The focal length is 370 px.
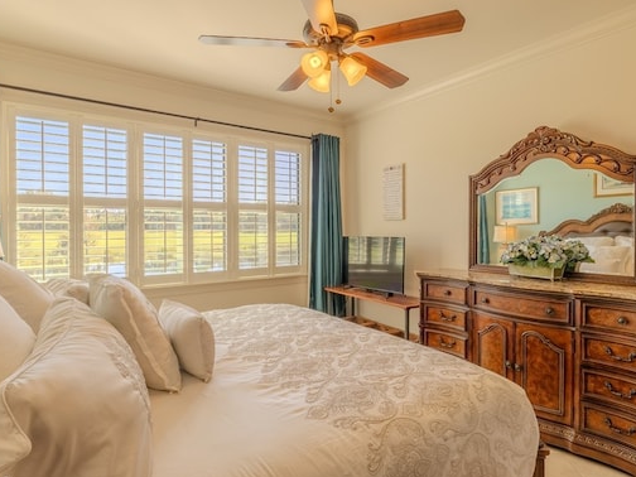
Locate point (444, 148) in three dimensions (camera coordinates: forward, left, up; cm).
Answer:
(345, -121, 86)

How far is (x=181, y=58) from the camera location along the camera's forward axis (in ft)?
9.81

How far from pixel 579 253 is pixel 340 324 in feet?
5.63

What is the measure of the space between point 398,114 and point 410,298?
76.7 inches

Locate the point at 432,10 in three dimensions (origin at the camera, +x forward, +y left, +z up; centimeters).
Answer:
(227, -72, 144)

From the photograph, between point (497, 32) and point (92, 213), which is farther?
point (92, 213)

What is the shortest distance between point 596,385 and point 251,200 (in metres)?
3.24

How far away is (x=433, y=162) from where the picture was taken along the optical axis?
356 centimetres

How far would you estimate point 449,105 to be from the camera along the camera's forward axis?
338 centimetres

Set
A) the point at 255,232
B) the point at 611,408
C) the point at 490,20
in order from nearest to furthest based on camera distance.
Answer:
the point at 611,408, the point at 490,20, the point at 255,232

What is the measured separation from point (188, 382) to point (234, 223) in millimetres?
2592

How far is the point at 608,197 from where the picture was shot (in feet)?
7.71

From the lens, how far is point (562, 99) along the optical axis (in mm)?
2615

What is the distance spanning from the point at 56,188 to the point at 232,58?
5.82 feet

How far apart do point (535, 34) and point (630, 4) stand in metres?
0.52

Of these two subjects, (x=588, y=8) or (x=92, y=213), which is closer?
(x=588, y=8)

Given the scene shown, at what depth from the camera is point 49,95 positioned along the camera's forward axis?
2.97 m

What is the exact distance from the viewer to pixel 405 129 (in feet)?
12.6

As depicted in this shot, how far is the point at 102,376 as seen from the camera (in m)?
0.83

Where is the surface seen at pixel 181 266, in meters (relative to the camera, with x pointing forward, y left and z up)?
(3.61, 1.32, -0.27)

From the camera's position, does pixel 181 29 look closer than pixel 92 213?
Yes

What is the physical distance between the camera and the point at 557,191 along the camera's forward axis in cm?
260

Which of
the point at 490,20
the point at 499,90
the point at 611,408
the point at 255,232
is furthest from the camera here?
the point at 255,232
